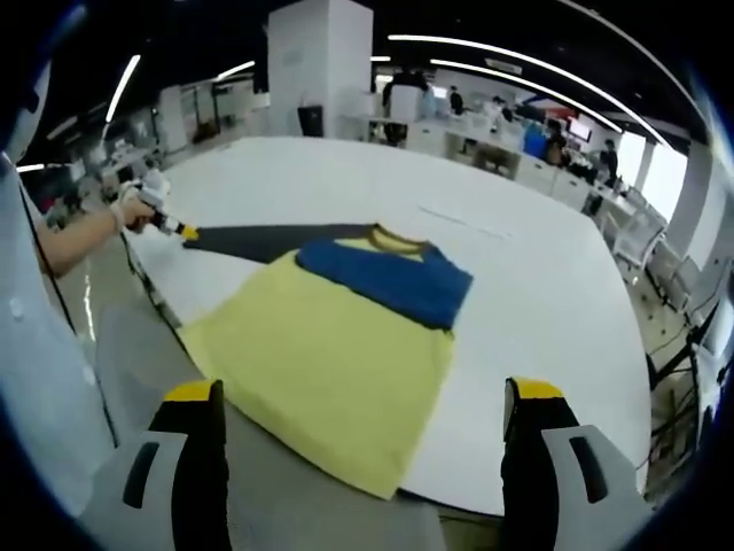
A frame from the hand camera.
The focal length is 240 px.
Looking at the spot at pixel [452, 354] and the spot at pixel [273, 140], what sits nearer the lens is the spot at pixel [452, 354].
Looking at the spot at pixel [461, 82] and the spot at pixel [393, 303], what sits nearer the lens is the spot at pixel [393, 303].
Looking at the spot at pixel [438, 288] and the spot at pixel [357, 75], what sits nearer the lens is the spot at pixel [438, 288].
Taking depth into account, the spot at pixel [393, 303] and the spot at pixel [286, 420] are 9 inches apart.
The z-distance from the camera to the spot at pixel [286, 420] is 9 inches.
